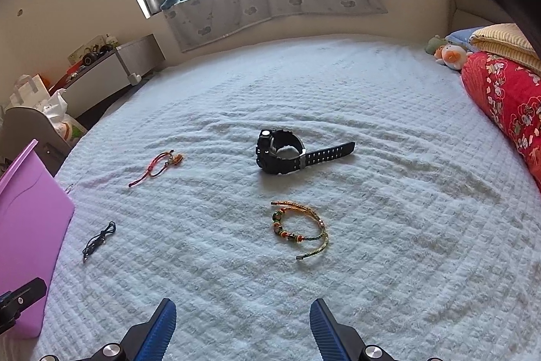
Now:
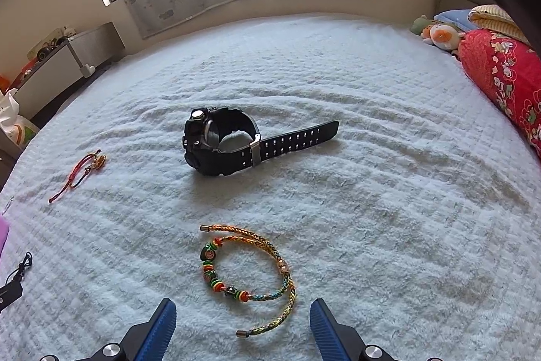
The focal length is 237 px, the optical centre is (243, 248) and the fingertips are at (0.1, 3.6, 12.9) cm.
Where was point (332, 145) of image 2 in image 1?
[350, 157]
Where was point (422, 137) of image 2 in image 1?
[414, 152]
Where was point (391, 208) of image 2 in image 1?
[385, 195]
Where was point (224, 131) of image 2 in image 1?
[279, 145]
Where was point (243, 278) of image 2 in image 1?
[298, 230]
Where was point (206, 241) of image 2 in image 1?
[275, 210]
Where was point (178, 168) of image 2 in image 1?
[248, 167]
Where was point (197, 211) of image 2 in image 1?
[266, 194]
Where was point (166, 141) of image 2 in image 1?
[235, 148]
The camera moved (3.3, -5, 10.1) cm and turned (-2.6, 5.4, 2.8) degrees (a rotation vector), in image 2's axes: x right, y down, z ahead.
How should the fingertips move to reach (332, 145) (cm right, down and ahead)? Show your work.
Match in image 1: (350, 157)
Lens distortion: too large to triangulate
Estimated depth ≈ 18.2 cm
Right of the camera ≈ 7.8 cm
Down from the camera ≈ -9.0 cm
Offset = (right, down, depth) - fingertips = (7.8, -9.0, 18.2) - (0.1, 3.6, 12.9) = (7.7, -12.6, 5.3) cm
If I closed now, would that point be between the fingertips? no
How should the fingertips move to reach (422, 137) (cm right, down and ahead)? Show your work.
Match in image 1: (414, 152)
Lens distortion: too large to triangulate
Estimated depth ≈ 16.7 cm
Right of the camera ≈ 18.2 cm
Down from the camera ≈ -11.2 cm
Offset = (right, down, depth) - fingertips = (18.2, -11.2, 16.7) - (0.1, 3.6, 12.9) = (18.1, -14.8, 3.8) cm
If I closed now, would that point be between the fingertips? no
